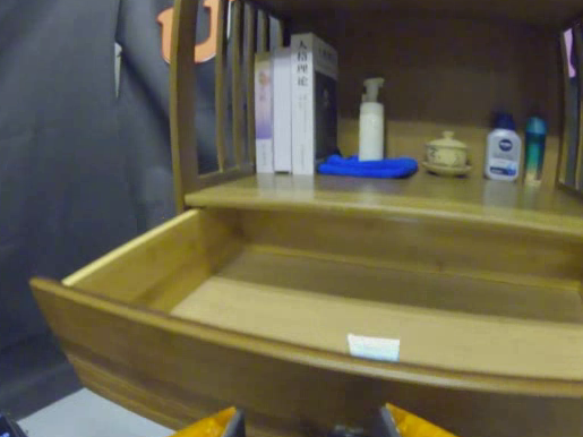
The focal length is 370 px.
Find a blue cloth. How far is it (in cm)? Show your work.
Location: (392, 169)
Endpoints: (319, 165), (417, 168)
Apparent size = sqrt((417 - 319)^2 + (168 - 165)^2) = 98 px
True size: about 15.7 cm
Distance = focal length * true size / apparent size = 370 * 15.7 / 98 = 59.3 cm
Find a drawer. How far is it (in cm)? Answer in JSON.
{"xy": [558, 363], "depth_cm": 28.5}
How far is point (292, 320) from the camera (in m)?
0.378
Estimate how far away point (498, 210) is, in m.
0.355
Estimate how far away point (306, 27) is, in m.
0.586
